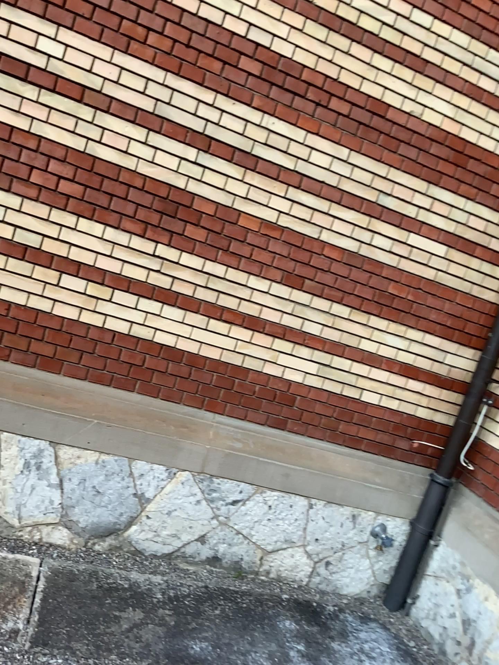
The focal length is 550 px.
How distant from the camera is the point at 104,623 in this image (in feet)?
7.74

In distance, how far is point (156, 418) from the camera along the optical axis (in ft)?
9.41

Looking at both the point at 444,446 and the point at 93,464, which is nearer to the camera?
the point at 93,464

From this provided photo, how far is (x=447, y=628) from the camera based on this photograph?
2.88 meters

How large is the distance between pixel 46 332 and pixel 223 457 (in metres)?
1.12

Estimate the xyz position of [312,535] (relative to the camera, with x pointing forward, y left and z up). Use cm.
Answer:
(317, -37, -121)

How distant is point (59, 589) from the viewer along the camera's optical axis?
2.47 metres

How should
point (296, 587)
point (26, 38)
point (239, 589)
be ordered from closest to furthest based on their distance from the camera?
point (26, 38) → point (239, 589) → point (296, 587)

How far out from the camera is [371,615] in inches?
121

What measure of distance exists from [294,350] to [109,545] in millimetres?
1413

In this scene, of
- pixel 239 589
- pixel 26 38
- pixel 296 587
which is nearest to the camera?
pixel 26 38

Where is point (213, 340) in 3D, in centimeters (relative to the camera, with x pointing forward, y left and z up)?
(292, 19, -8)

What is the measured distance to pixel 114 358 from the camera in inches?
111

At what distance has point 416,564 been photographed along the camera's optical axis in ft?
10.5

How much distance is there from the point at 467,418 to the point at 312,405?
0.90 metres

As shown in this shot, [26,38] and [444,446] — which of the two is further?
[444,446]

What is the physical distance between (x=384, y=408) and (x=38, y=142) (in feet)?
7.65

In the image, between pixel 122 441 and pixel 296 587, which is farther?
pixel 296 587

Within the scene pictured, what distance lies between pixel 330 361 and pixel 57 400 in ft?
4.83

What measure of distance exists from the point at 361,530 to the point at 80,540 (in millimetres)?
1592

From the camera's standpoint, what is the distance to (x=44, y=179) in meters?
2.58

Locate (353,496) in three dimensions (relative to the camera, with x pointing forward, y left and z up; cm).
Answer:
(319, -61, -99)

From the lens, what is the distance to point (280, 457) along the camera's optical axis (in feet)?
10.1
